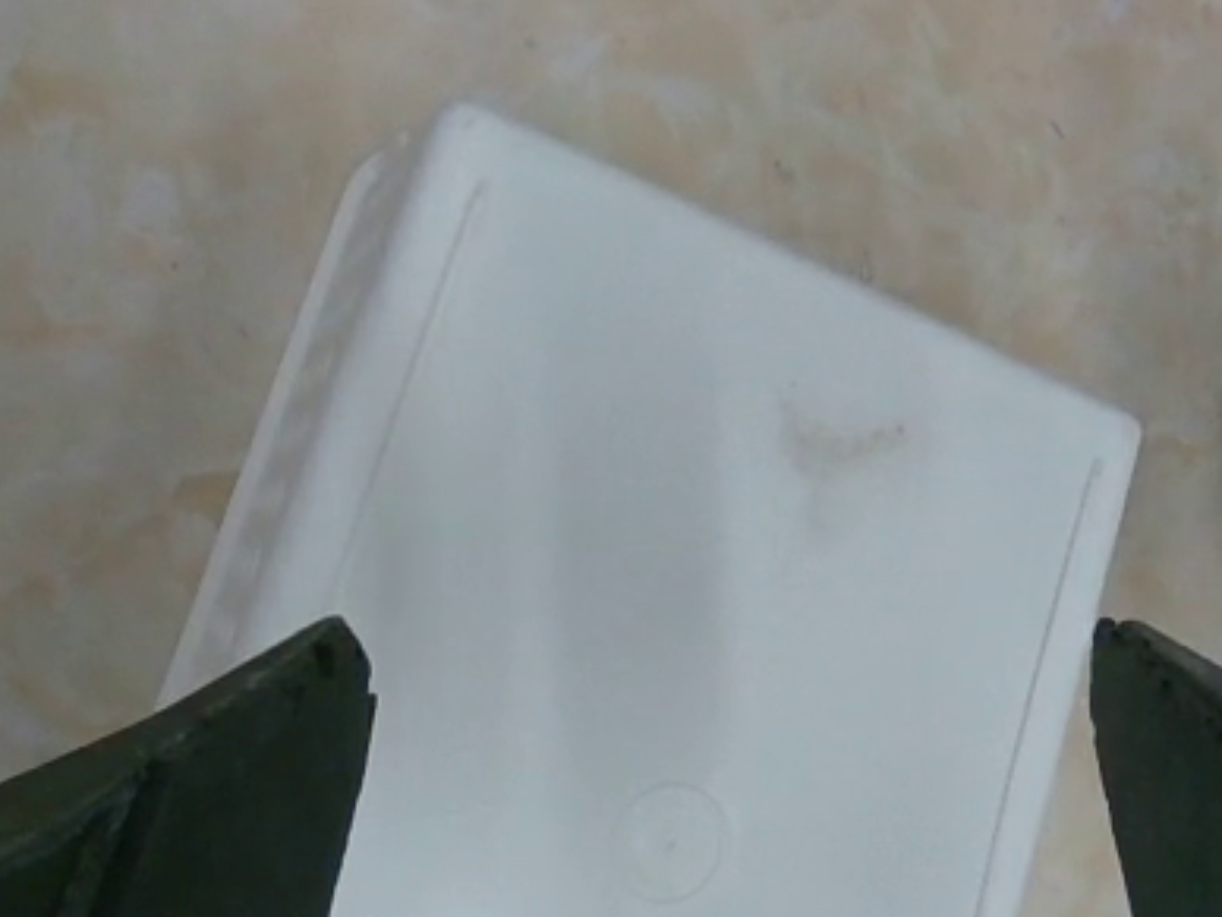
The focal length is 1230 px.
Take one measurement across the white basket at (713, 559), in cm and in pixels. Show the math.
Actual span: about 20.8 cm
Edge pixels: (187, 631), (1028, 853)
Span in the image = sqrt((1028 - 187)^2 + (853 - 631)^2) = 870 px
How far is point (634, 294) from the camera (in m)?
0.260
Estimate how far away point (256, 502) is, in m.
0.290
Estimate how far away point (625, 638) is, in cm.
25.7
